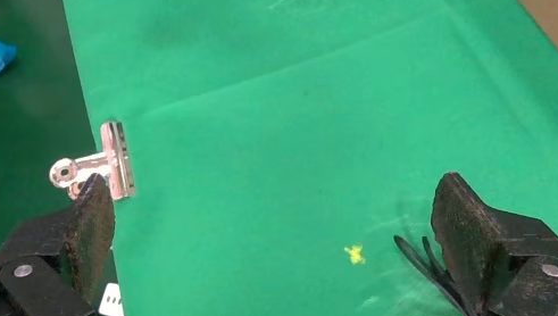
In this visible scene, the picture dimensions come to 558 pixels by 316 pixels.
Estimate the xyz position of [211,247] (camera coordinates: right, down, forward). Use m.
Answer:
(-0.051, 0.067, 0.372)

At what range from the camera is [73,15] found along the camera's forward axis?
48.1 cm

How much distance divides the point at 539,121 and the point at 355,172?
0.487 feet

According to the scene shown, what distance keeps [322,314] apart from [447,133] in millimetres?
172

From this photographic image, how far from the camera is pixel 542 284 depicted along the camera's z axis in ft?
0.319

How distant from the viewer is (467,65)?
42.5 centimetres

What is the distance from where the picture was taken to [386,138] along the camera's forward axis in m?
0.402

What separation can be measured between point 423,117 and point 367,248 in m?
0.118

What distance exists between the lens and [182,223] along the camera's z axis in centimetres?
38.2

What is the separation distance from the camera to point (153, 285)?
362 mm

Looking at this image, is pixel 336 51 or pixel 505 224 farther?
pixel 336 51

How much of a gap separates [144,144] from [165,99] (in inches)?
1.82

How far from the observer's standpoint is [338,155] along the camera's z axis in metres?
0.399

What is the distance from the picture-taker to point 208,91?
1.415 ft

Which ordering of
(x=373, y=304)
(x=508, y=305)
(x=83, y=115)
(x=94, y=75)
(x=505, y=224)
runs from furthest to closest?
(x=83, y=115), (x=94, y=75), (x=373, y=304), (x=505, y=224), (x=508, y=305)

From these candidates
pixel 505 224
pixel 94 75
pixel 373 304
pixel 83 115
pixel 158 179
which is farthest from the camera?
pixel 83 115

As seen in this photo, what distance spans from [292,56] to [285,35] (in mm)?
24

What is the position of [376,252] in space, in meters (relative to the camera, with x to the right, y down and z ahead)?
(0.069, 0.068, 0.364)

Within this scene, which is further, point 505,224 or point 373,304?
point 373,304

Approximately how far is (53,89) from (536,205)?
4.304ft

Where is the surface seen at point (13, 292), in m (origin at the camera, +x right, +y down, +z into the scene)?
(-0.050, 0.025, 0.089)

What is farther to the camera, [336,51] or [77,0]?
[77,0]

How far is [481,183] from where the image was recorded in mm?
382
